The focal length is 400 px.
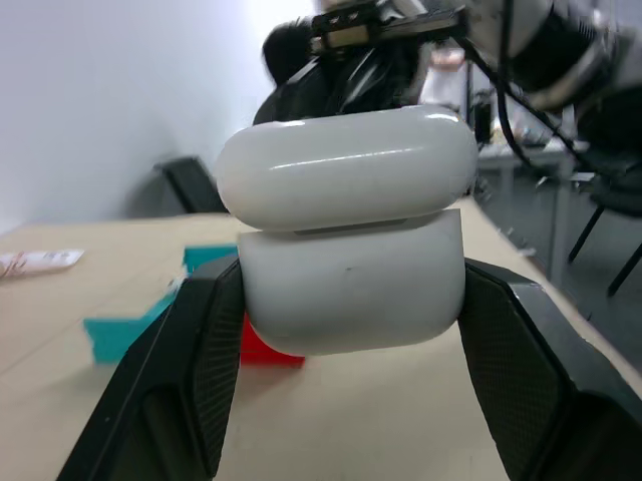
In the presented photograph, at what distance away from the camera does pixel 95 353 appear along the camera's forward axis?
0.981 ft

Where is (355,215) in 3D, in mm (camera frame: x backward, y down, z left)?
(-81, -6, -7)

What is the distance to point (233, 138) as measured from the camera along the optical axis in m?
0.085

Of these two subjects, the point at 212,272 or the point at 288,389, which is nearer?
the point at 212,272

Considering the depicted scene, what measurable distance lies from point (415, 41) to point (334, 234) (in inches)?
5.21

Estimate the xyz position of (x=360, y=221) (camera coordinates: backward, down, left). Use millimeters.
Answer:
(-83, -5, -9)

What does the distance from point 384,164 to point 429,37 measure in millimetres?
124

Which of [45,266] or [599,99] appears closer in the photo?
[599,99]

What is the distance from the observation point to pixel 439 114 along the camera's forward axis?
81 mm

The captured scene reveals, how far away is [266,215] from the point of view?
0.262 feet

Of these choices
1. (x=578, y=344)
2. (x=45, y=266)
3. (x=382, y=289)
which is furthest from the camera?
(x=45, y=266)

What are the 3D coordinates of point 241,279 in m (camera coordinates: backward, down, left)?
(-0.090, 0.008, 0.018)

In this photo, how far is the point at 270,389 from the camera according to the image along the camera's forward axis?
249 mm

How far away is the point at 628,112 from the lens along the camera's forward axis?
10.60 inches

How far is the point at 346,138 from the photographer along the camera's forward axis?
0.079m

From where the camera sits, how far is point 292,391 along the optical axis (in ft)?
0.804

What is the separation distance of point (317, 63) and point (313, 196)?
134mm

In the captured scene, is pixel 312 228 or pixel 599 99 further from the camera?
pixel 599 99

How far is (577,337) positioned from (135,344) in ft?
0.235

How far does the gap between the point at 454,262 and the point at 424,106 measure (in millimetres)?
34

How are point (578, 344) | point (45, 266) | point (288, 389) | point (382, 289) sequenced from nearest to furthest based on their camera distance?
point (578, 344), point (382, 289), point (288, 389), point (45, 266)

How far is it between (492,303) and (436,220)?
0.066ft

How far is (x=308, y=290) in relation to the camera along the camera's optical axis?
0.084m
